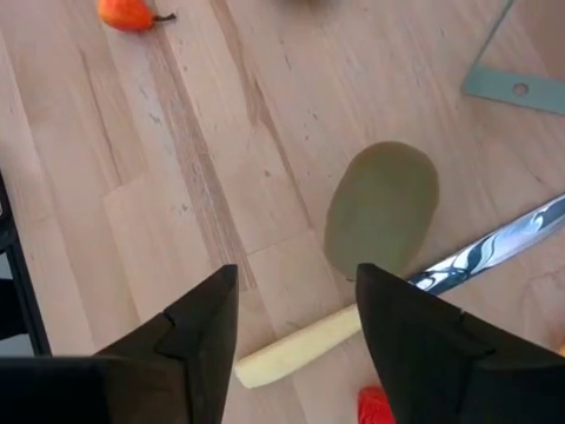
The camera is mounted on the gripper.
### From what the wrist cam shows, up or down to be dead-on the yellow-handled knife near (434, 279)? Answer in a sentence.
To point right at the yellow-handled knife near (434, 279), the image-frame shift for the gripper is down.

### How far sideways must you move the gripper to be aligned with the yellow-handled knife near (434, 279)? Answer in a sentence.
The lateral offset of the yellow-handled knife near (434, 279) from the gripper fingertips is 84 mm right.

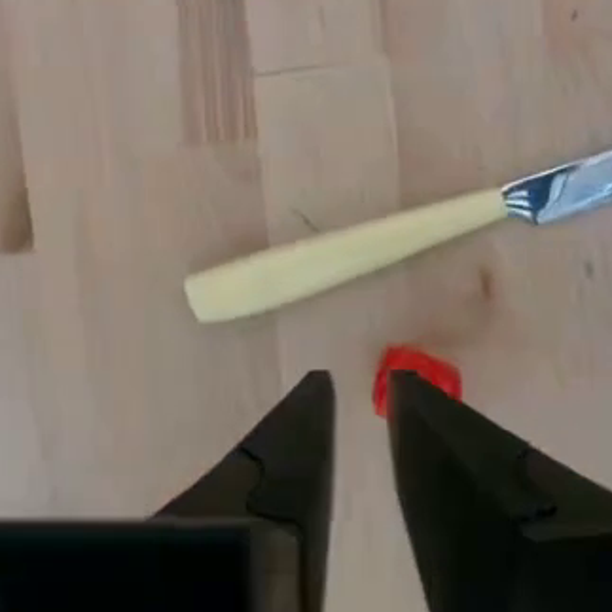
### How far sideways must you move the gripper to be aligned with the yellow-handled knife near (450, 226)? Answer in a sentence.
The lateral offset of the yellow-handled knife near (450, 226) from the gripper fingertips is 38 mm right.

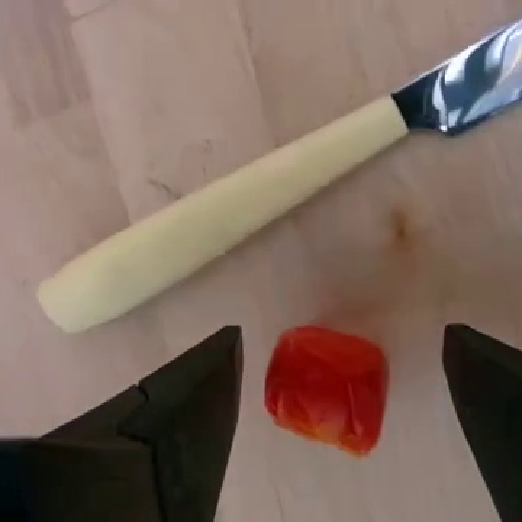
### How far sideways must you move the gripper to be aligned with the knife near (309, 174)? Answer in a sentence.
The lateral offset of the knife near (309, 174) from the gripper fingertips is 7 mm left.

